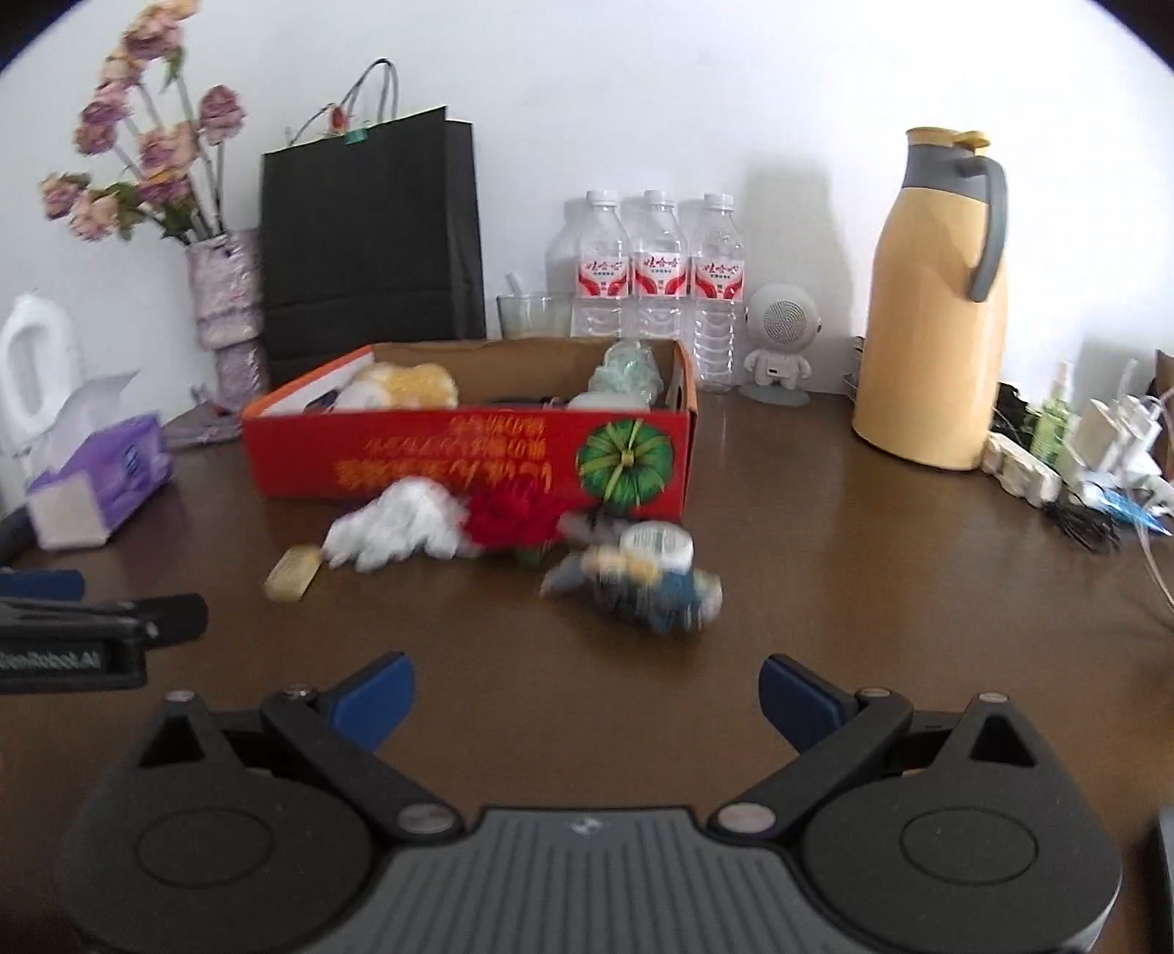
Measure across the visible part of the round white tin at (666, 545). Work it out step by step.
Real size ≈ 4.5 cm
Endpoints: (620, 533), (693, 553)
Size in the image = sqrt((693 - 620)^2 + (553 - 533)^2) = 76 px
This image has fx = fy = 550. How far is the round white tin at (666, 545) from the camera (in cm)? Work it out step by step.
Distance from the camera = focal length * real size / size in the image = 550 * 4.5 / 76 = 32.6 cm
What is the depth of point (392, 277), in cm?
50.6
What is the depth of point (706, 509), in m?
0.36
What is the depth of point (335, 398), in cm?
46.0
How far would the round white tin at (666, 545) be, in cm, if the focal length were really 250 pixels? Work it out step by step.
Distance from the camera = focal length * real size / size in the image = 250 * 4.5 / 76 = 14.8 cm
